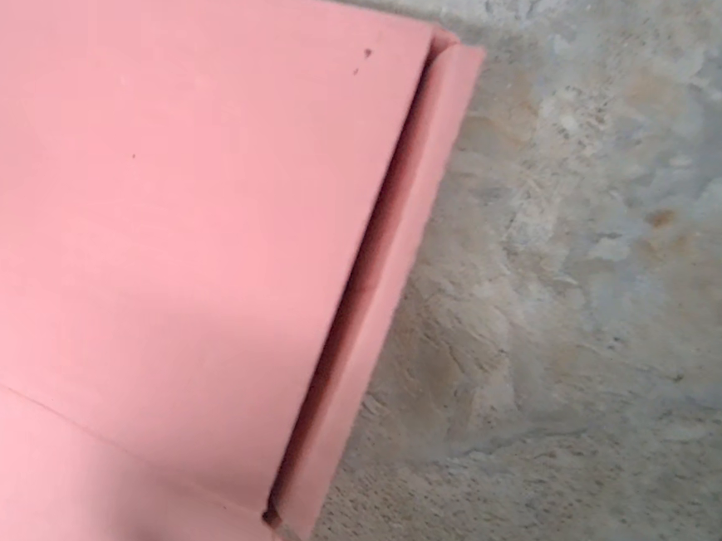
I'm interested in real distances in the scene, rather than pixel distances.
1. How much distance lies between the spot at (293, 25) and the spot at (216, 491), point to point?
Just about 9.6cm.
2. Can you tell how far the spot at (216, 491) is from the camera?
Somewhere near 11.3cm.
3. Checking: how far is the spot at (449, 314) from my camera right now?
Roughly 16.3cm.
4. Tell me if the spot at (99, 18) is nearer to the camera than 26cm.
yes
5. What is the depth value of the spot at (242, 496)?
11.3cm, roughly.
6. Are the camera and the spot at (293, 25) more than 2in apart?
yes
